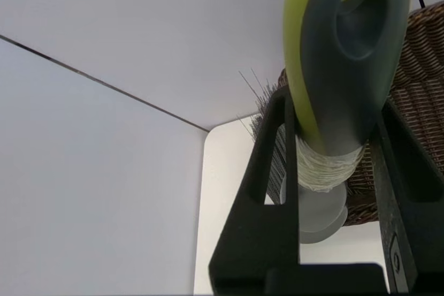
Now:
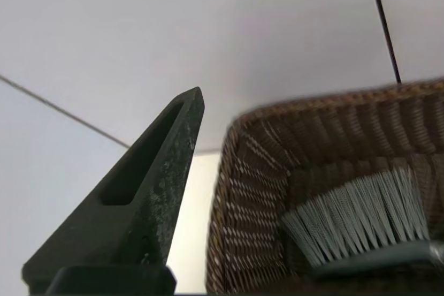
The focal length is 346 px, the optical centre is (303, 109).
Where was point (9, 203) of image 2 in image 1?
[108, 173]
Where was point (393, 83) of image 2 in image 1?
[417, 8]
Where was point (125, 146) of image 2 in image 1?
[184, 120]
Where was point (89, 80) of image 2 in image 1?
[151, 59]
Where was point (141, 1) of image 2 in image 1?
out of view
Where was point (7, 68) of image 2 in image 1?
[84, 60]
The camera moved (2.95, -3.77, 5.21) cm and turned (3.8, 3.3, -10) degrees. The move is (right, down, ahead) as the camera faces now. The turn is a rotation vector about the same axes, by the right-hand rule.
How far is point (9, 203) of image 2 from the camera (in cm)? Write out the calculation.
Same point in image 1: (108, 173)
Lens distortion: small
Without the rotation = (108, 173) rotated by (-3.8, -3.3, 10) degrees = (68, 161)
Disparity in x = 68 − 9 = 59 px
Pixels from centre = 68 − 303 = -235 px
Depth = (focal length × move right − pixels from centre × move ahead) / disparity = (346 × 2.95 − (-235) × 5.21) / 59 = (1020.7 − (-1224.35)) / 59 = 2245.05 / 59 = 38.1 cm
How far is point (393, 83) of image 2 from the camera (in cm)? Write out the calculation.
Same point in image 1: (417, 8)
Lens distortion: small
Without the rotation = (417, 8) rotated by (-3.8, -3.3, 10) degrees = (407, 53)
Disparity in y = 53 − 83 = -30 px
Pixels from centre = 53 − 109 = -56 px
Depth = (focal length × move down − pixels from centre × move ahead) / disparity = (346 × (-3.77) − (-56) × 5.21) / (-30) = (-1304.42 − (-291.76)) / (-30) = -1012.66 / (-30) = 33.8 cm
